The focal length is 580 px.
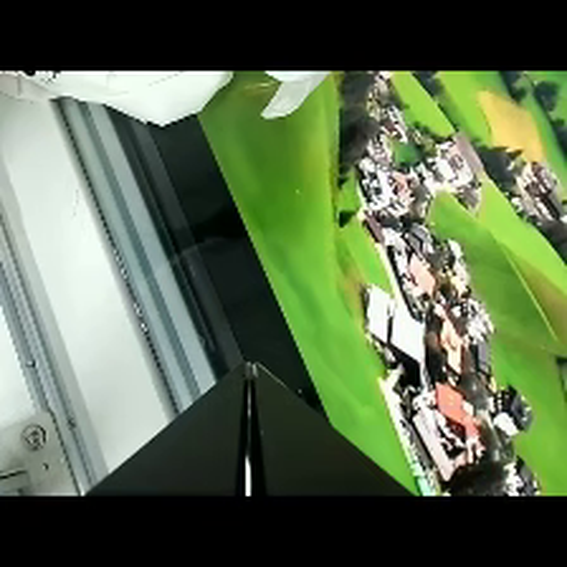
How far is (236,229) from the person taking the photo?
0.438 metres

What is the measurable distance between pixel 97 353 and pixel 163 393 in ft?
0.207

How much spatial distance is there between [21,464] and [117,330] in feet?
0.440

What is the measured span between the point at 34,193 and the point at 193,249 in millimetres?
170

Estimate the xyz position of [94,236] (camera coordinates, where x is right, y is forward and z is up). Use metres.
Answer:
(-0.128, 0.490, 0.066)

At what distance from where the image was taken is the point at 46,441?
0.459m

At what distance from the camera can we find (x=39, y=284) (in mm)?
499

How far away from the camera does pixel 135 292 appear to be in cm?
46.6

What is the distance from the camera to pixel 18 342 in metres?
0.489

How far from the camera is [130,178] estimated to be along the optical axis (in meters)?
0.481

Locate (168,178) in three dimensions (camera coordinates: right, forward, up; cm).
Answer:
(-6.3, 46.7, 11.0)

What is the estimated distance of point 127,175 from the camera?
18.99 inches

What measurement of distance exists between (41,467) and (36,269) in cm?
16.6

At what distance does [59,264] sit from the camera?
49.7 centimetres

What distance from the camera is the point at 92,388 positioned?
1.497 feet

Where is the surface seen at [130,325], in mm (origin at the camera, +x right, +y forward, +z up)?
(-91, 456, -8)

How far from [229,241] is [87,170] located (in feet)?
0.502

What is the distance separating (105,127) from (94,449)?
0.268 metres
